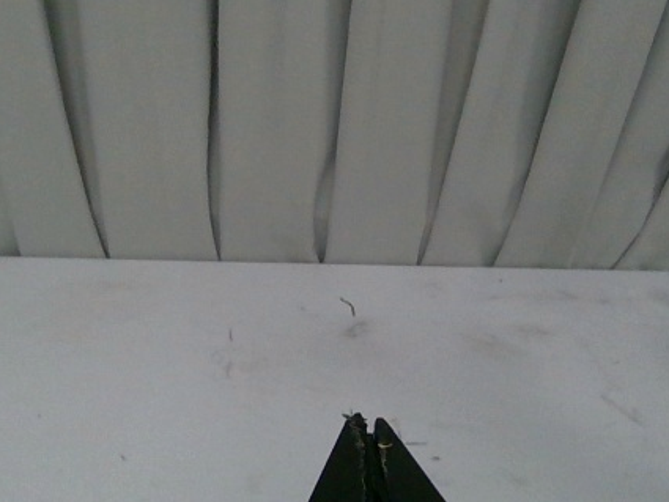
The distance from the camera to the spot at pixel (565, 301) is 27 in.
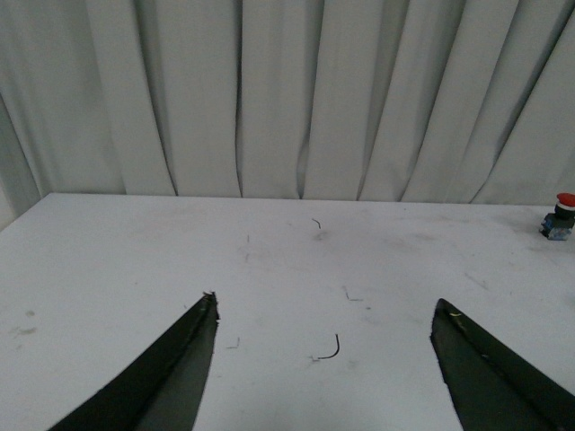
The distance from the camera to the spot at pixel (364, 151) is 25 in.
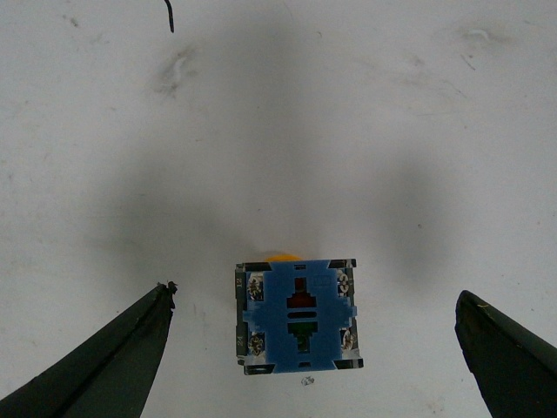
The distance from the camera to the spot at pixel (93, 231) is 7 in.
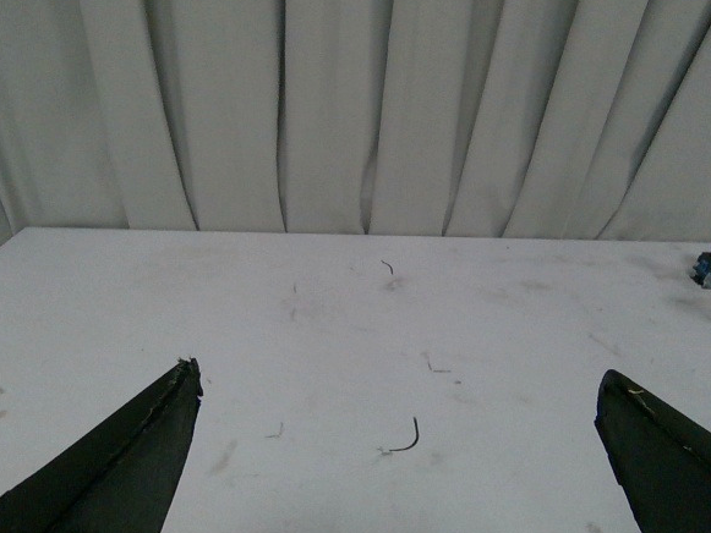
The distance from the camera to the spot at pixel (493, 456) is 15 in.
